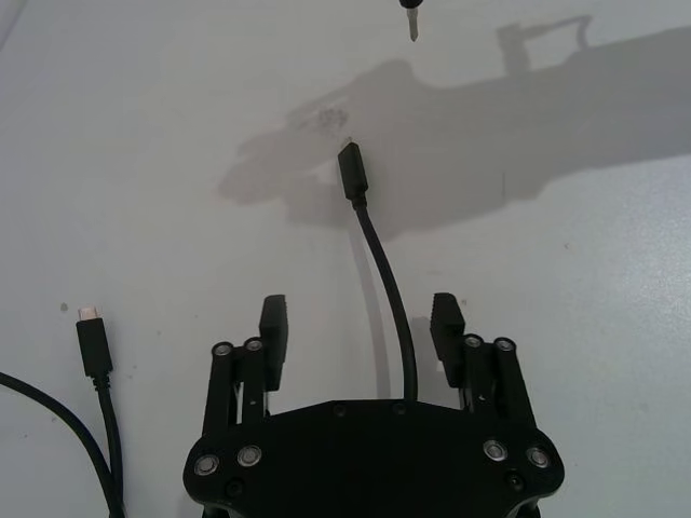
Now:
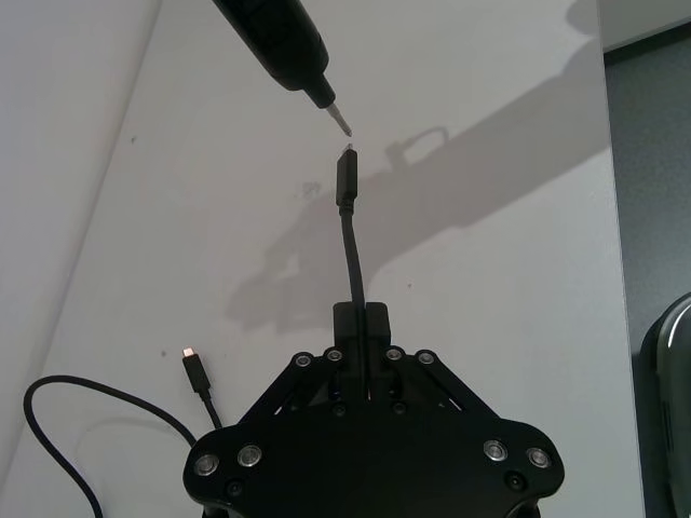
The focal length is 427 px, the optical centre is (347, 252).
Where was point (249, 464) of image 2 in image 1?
on the gripper
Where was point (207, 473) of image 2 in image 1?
on the gripper
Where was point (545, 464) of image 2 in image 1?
on the gripper
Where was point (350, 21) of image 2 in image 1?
out of view
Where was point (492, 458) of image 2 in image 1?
on the gripper
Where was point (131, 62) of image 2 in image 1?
out of view
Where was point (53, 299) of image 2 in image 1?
out of view
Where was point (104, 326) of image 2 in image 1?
out of view
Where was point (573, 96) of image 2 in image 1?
out of view
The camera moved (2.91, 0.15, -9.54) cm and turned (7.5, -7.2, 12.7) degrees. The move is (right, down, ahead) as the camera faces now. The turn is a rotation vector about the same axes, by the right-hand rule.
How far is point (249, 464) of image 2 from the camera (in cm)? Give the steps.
Match in image 1: it moves with the camera, so can't triangulate
Depth ≈ 9.4 cm
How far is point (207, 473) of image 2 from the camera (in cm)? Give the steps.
Match in image 1: it moves with the camera, so can't triangulate
Depth ≈ 9.4 cm
